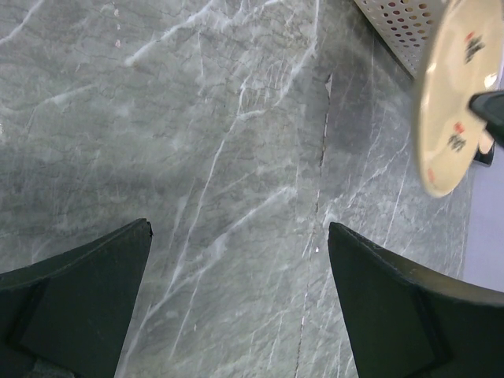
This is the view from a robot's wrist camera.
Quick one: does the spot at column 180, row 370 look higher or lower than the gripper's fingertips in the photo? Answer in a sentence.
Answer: The spot at column 180, row 370 is lower in the photo.
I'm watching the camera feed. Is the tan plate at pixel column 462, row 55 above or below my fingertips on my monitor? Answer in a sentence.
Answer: In the picture, the tan plate at pixel column 462, row 55 is above the fingertips.
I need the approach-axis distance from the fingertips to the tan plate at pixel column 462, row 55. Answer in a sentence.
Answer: The approach depth from the fingertips to the tan plate at pixel column 462, row 55 is about 6.1 in.
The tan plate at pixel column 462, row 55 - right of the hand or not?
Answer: yes
